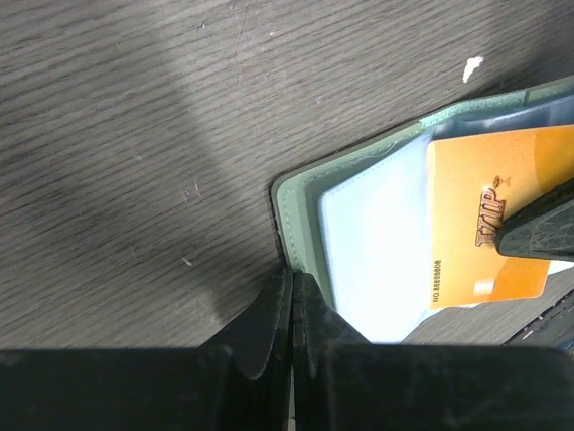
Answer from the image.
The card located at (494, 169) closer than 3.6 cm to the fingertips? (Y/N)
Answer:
N.
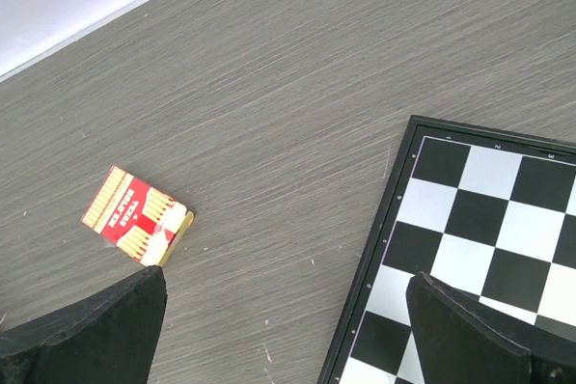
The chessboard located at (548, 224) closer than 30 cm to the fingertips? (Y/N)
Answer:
Y.
